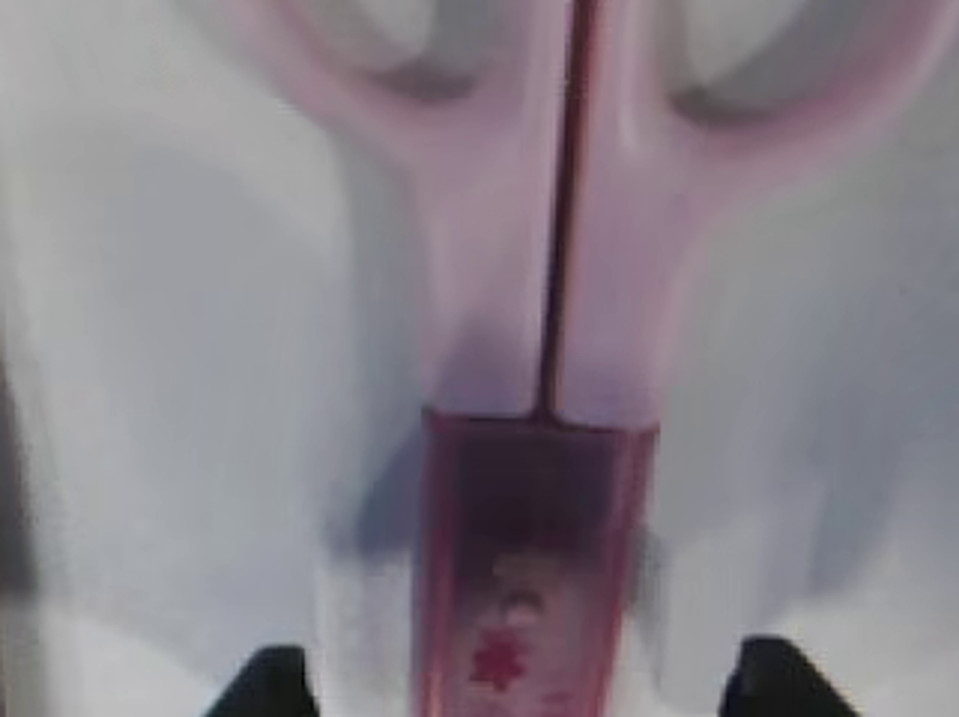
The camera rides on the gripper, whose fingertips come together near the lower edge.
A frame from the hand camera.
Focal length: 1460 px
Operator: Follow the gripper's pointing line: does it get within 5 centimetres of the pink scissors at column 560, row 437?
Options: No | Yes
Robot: Yes
